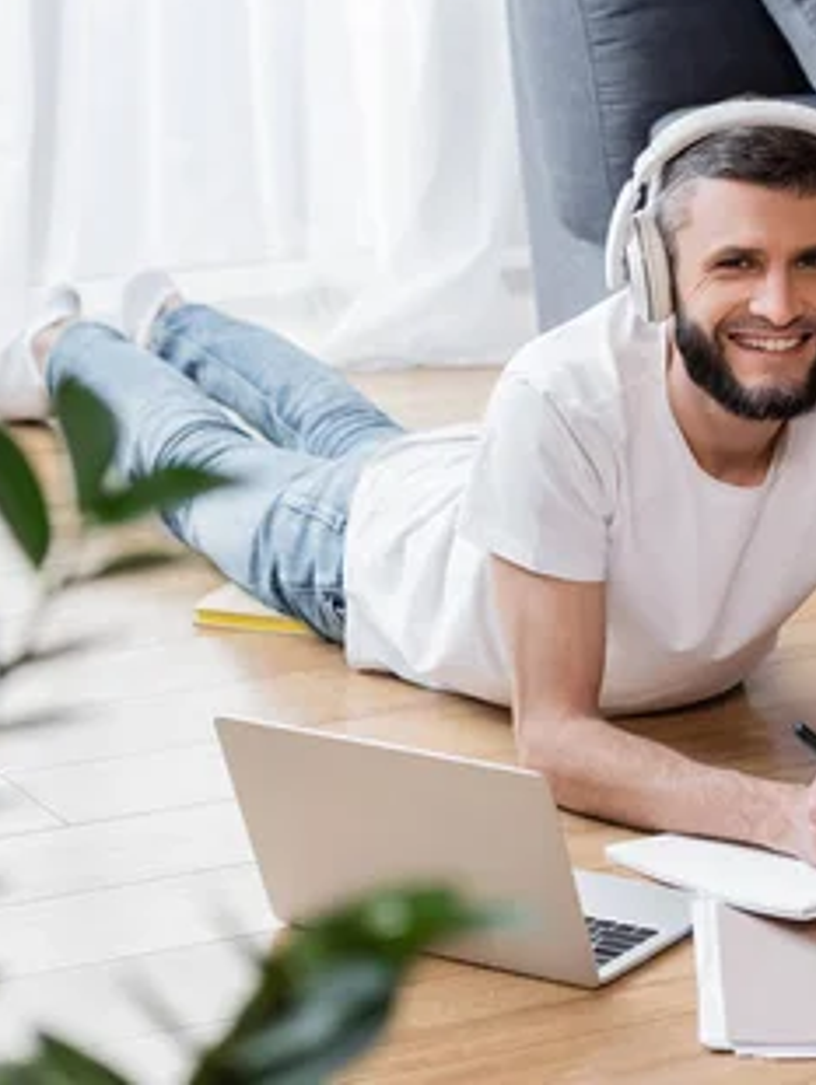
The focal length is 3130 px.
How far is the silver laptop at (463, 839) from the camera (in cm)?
246.1
